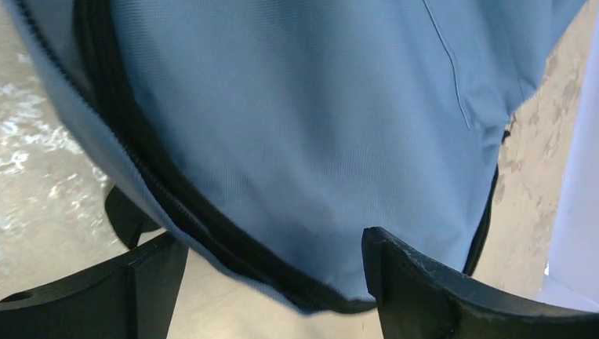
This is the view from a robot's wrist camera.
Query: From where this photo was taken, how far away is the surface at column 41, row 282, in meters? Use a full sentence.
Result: The distance between the lens and the surface at column 41, row 282 is 0.208 m.
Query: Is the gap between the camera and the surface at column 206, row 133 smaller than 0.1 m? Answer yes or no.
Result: no
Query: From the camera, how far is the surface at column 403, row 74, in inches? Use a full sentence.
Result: The estimated depth of the surface at column 403, row 74 from the camera is 7.3 in.
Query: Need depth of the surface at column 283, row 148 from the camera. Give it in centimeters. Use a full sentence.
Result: The range from the camera to the surface at column 283, row 148 is 17.4 cm.
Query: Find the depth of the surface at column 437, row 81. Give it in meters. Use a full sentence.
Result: The camera is separated from the surface at column 437, row 81 by 0.210 m.
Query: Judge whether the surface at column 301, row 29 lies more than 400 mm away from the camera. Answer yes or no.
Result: no
